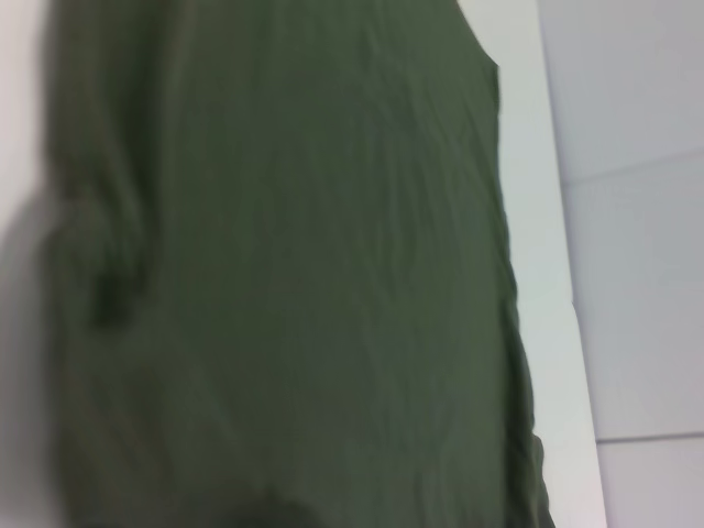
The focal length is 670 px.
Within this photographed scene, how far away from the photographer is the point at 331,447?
0.305 metres

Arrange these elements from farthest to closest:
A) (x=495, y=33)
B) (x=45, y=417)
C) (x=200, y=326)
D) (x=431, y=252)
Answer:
(x=495, y=33)
(x=431, y=252)
(x=200, y=326)
(x=45, y=417)

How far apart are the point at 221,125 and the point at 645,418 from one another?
757mm

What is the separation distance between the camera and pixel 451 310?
48.2cm

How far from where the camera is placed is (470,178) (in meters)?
0.589

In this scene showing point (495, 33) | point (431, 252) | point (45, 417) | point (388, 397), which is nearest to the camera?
point (45, 417)

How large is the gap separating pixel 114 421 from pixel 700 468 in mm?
802

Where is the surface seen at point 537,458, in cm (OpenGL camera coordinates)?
(15.7, -15.5, -54.9)

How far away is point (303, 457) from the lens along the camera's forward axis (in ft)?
0.933

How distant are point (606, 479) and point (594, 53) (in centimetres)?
63.0

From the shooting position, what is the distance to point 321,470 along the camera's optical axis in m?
0.295

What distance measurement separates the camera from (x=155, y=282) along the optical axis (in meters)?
0.226

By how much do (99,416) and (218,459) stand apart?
5.5 cm

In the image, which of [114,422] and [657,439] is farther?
[657,439]

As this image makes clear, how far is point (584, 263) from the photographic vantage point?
95.0 cm

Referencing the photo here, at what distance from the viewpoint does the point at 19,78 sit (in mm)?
199

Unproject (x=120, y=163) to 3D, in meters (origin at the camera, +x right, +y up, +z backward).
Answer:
(-0.072, 0.034, -0.218)

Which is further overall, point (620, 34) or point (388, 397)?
point (620, 34)

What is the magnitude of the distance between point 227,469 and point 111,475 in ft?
0.174

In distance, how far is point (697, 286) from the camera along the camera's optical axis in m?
0.868

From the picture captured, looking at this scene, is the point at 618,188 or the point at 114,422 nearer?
the point at 114,422

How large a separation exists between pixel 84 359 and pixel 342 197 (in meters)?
0.195

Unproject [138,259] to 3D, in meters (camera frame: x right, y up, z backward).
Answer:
(-0.067, 0.003, -0.220)
